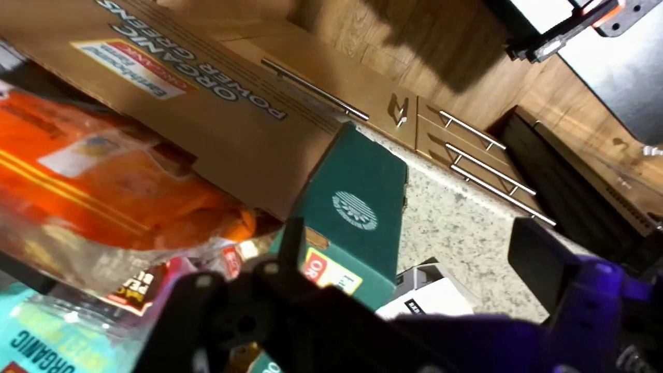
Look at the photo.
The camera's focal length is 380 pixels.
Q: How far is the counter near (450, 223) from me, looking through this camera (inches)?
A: 23.3
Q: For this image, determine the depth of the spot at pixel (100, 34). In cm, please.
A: 38.0
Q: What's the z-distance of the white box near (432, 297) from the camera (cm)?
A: 58.3
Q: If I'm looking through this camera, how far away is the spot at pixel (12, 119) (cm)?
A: 26.8
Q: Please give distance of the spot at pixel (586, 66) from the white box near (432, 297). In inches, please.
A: 14.9
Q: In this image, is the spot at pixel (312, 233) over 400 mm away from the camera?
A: Nope.
